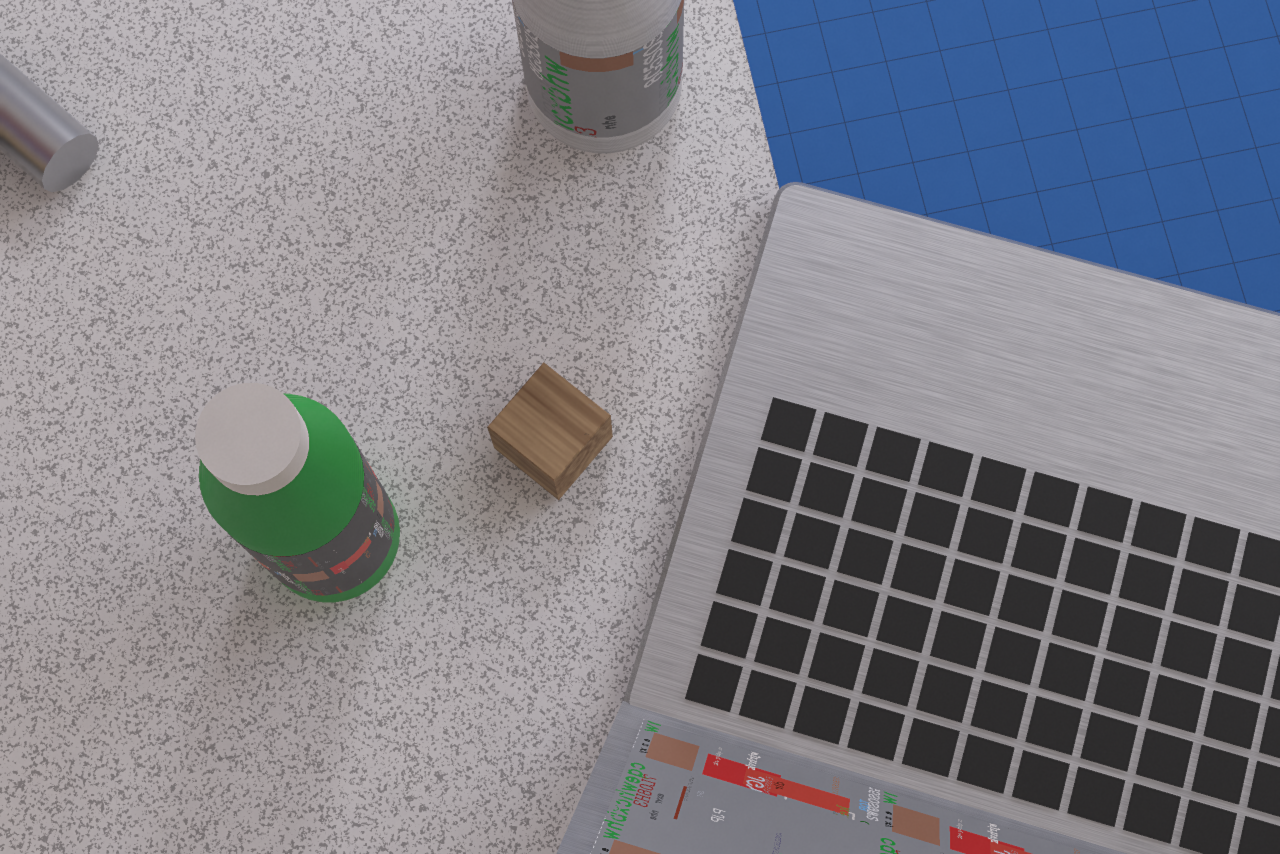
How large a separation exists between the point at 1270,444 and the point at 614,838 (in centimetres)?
28.0

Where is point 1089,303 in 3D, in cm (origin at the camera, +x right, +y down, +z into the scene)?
(16.1, -4.4, 67.8)

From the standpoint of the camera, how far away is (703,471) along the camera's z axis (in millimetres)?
664

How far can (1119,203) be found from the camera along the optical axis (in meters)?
0.701

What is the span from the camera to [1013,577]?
2.138 feet

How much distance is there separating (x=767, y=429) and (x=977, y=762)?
135 mm

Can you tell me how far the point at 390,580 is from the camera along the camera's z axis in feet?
2.190

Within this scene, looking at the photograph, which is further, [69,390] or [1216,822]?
[69,390]

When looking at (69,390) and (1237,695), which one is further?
(69,390)

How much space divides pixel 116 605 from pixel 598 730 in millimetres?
176

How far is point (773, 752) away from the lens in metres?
0.635

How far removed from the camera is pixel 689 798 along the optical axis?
1.917 feet

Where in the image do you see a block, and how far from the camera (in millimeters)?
(551, 431), 650 millimeters

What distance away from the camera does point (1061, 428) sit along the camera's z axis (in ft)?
2.186

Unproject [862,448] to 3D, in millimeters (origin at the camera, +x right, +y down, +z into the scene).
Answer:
(78, 8, 665)

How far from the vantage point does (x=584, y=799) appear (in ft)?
1.860

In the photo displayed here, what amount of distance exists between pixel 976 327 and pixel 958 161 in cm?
7.0

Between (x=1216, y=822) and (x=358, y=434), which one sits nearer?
(x=1216, y=822)
